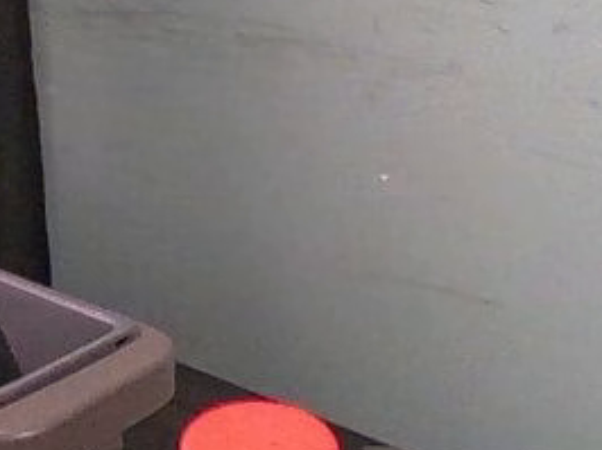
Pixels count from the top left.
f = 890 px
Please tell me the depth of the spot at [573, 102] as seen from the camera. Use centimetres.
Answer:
67.1 cm
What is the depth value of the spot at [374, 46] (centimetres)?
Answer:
73.8 cm
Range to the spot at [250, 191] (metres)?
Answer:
0.848 m
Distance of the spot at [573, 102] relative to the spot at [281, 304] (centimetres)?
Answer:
33.6 cm
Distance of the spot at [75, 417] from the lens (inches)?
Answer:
7.6 in
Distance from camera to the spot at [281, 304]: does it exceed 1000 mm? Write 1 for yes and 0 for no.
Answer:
0
